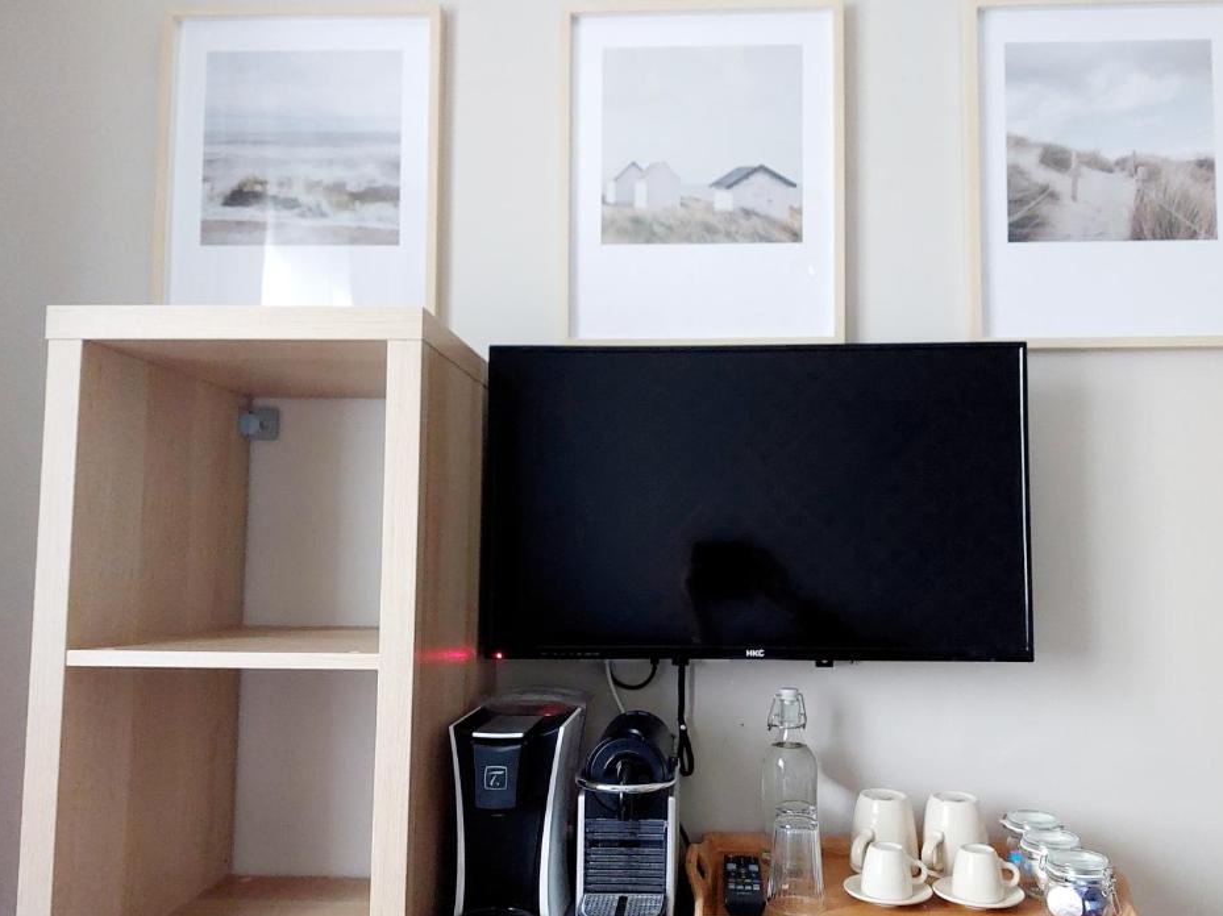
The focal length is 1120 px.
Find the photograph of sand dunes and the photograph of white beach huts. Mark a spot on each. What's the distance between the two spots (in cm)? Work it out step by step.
Photograph of sand dunes: pixel (1111, 142), depth ~ 158.1 cm
Photograph of white beach huts: pixel (703, 146), depth ~ 159.8 cm
Offset across the image ~ 57.8 cm
Depth offset = 159.8 - 158.1 = 1.7 cm
Total distance = sqrt(offset across the image**2 + depth offset**2) = sqrt(57.8**2 + 1.7**2) = 57.8 cm
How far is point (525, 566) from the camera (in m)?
1.45
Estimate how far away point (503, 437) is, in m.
1.46
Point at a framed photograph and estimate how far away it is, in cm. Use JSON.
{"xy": [300, 159], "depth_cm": 161.2}
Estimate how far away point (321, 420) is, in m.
1.60
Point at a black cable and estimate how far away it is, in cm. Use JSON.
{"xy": [683, 727], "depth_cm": 153.1}
